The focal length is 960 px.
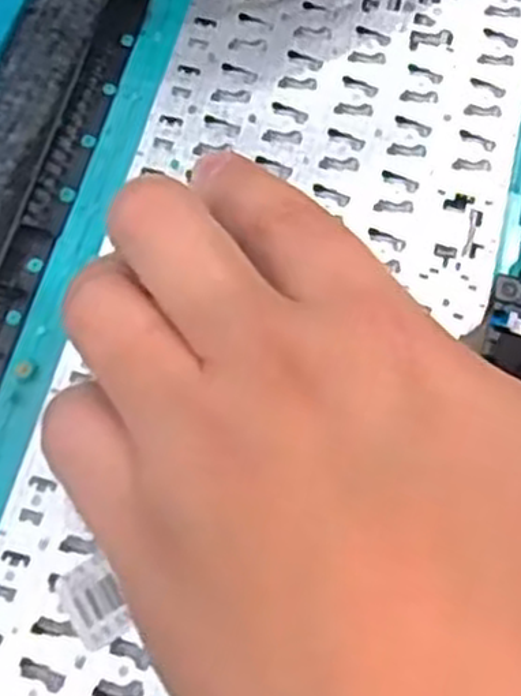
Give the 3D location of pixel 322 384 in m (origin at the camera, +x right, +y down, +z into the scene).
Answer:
(0.013, 0.007, 0.197)

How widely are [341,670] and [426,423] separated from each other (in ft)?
0.154

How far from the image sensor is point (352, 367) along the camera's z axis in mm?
197

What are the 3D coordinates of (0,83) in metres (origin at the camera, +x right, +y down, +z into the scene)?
(-0.081, -0.082, 0.295)

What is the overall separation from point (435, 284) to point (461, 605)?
0.112 metres

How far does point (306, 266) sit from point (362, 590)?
76 mm

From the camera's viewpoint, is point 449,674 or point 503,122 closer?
point 449,674

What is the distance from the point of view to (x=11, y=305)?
273 millimetres

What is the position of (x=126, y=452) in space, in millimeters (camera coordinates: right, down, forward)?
(-27, 21, 207)

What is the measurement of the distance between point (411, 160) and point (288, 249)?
7.0cm

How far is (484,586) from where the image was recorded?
18.0 cm

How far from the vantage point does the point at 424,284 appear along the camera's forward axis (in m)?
0.269

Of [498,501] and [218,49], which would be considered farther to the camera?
[218,49]

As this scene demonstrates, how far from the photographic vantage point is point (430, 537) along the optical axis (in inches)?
7.20

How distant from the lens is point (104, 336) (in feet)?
0.707

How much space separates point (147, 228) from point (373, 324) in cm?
5.3

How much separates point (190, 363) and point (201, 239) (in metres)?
0.027

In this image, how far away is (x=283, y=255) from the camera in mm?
229

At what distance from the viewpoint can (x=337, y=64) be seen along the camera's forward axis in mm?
288

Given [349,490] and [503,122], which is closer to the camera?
[349,490]

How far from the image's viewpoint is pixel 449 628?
6.94 inches
